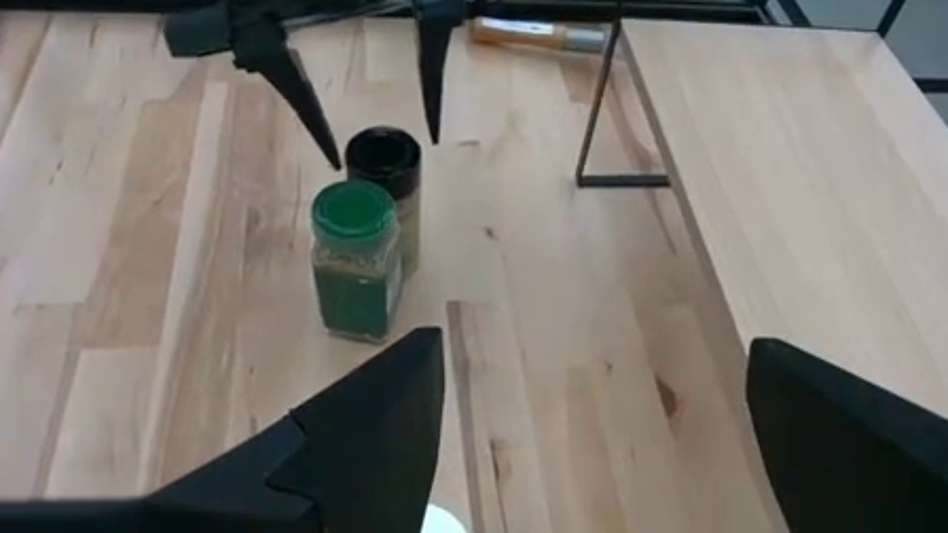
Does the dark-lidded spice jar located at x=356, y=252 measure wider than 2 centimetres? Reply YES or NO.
YES

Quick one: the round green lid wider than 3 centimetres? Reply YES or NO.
YES

